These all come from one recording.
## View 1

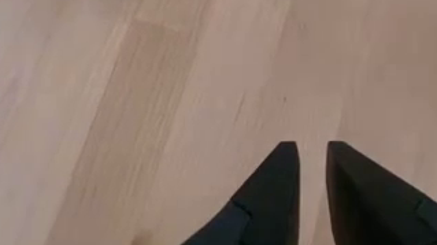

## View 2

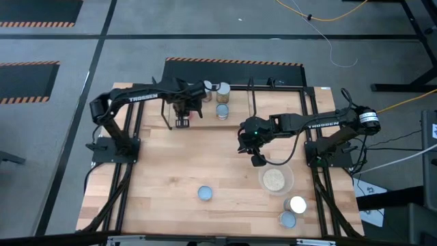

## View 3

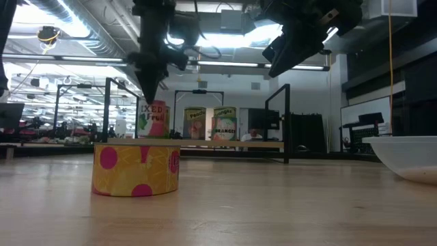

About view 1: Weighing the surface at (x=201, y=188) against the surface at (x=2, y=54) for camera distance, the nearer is the surface at (x=201, y=188).
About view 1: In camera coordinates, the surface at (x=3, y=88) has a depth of 286 mm.
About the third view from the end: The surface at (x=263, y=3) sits 273 mm from the camera.
